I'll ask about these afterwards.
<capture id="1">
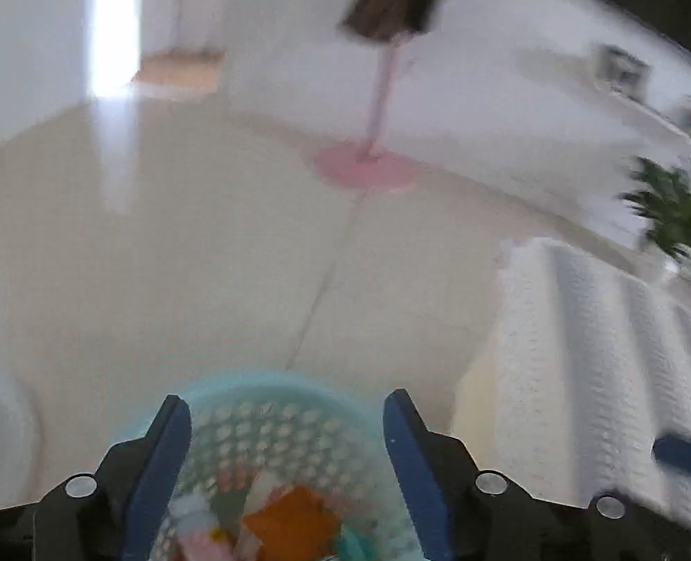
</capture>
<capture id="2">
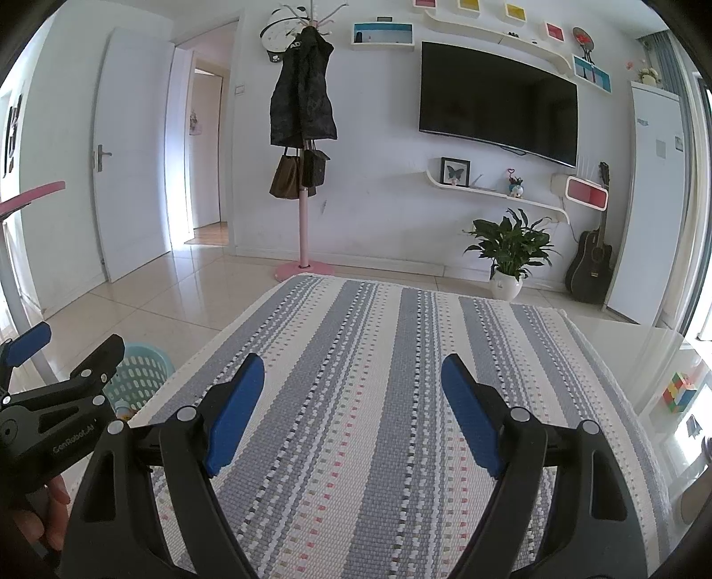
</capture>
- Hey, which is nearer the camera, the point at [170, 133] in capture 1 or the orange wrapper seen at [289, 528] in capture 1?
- the orange wrapper seen at [289, 528] in capture 1
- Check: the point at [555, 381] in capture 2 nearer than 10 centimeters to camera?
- no
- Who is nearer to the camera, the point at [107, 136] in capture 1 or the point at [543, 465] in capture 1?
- the point at [543, 465] in capture 1
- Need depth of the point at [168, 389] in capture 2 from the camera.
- roughly 27.9 centimeters
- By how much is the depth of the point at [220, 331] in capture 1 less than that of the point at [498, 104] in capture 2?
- 36.4 centimeters
